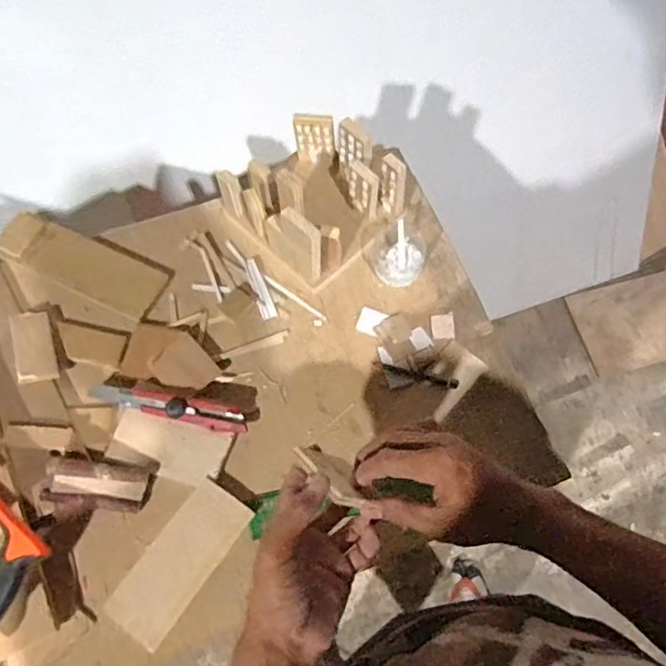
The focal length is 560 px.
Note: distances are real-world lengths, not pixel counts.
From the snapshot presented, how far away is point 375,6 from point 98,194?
62.8 cm

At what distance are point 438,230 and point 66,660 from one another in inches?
25.99

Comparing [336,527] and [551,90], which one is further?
[551,90]

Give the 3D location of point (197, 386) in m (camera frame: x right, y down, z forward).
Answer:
(-0.160, 0.064, 0.676)

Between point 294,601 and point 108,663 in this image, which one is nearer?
point 294,601

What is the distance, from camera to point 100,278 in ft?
2.424

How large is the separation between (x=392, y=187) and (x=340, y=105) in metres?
0.497

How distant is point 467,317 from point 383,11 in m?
0.694

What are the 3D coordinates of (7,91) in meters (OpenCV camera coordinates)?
(-0.525, -0.391, 0.968)

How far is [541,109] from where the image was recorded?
128.4cm

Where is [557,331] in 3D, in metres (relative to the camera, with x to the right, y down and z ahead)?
(0.645, -0.005, 1.557)

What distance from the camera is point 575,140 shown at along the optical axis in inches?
53.75

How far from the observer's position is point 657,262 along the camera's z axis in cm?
166.8

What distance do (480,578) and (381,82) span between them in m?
1.106

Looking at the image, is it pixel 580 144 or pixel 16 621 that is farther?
pixel 580 144

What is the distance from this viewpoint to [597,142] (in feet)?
4.533

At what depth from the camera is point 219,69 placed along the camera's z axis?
108.8cm

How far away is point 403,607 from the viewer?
127.1 centimetres

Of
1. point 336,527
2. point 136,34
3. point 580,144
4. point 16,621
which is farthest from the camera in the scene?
point 580,144

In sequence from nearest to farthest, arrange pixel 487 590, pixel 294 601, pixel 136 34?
pixel 294 601
pixel 136 34
pixel 487 590

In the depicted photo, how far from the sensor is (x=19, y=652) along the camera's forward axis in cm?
56.3

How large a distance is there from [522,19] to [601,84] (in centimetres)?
28.6

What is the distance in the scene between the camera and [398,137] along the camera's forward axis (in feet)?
3.996
